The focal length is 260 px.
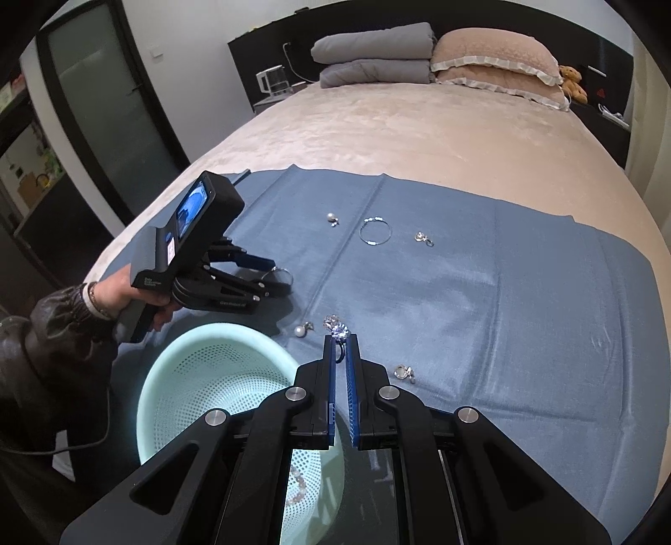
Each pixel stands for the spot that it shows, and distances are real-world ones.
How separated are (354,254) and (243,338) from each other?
0.185 meters

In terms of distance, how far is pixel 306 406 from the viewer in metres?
0.076

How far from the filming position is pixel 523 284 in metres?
0.239

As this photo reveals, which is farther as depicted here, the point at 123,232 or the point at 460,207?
the point at 123,232

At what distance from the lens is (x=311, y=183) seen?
0.441 metres

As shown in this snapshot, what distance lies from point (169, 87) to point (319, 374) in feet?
7.031

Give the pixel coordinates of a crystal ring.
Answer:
(341, 332)

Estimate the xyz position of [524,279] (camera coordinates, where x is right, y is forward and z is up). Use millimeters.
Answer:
(221, 242, -1)

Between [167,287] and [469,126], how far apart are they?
2.324ft

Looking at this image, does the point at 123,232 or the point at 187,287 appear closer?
the point at 187,287

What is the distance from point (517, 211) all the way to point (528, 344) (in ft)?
0.699

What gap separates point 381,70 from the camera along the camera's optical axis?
0.935 meters

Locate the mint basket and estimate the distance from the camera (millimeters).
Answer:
[168,377], 197 millimeters

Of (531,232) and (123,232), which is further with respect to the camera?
(123,232)

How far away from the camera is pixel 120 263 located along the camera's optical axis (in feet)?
1.531

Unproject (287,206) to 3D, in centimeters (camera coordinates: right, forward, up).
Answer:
(-7.7, 41.4, 11.9)

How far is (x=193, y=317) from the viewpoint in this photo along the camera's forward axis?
0.317 m

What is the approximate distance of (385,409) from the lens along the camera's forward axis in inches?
2.93

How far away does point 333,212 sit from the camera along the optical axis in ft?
1.253
